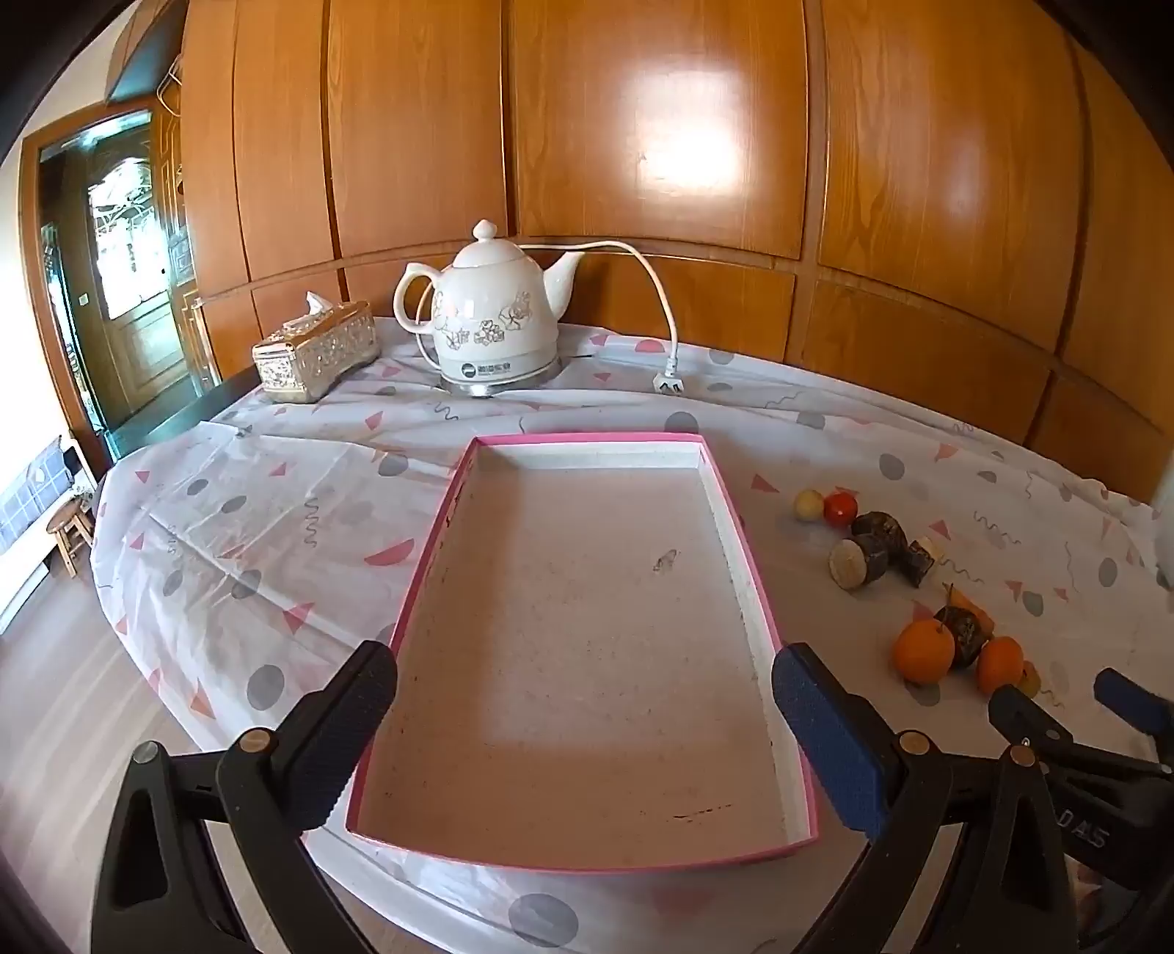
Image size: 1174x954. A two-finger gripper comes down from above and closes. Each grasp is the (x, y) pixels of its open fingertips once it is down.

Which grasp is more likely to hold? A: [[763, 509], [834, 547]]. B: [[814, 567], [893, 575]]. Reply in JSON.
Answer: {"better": "B", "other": "misses"}

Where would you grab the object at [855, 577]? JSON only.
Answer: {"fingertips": [[818, 549], [889, 593]]}

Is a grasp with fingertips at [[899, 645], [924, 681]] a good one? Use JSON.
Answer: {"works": false, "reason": "too_narrow"}

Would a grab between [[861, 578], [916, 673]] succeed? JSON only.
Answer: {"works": false, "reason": "finger_hits_object"}

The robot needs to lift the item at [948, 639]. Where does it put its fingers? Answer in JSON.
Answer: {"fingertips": [[885, 627], [948, 693]]}

